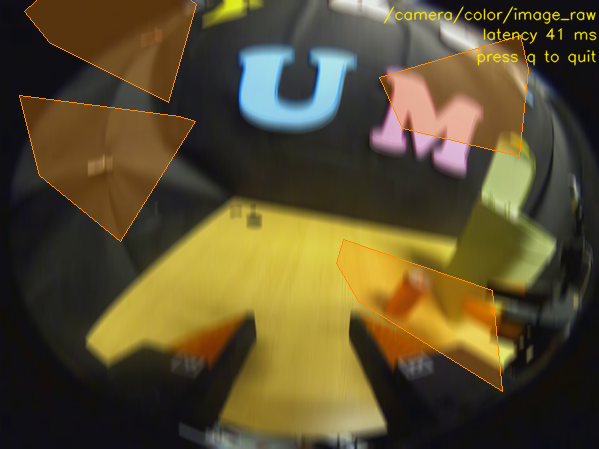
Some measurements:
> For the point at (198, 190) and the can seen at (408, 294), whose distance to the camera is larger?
the point at (198, 190)
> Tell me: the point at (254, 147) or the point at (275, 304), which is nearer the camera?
the point at (275, 304)
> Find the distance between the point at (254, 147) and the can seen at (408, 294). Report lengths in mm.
603 millimetres
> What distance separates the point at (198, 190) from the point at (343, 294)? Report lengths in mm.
616 millimetres
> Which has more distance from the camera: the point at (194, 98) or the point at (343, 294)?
the point at (194, 98)
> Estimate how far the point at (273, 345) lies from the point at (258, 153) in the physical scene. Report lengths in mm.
580 millimetres
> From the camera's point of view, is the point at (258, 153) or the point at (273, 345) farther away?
the point at (258, 153)
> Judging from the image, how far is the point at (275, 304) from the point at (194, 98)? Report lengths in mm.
715 millimetres
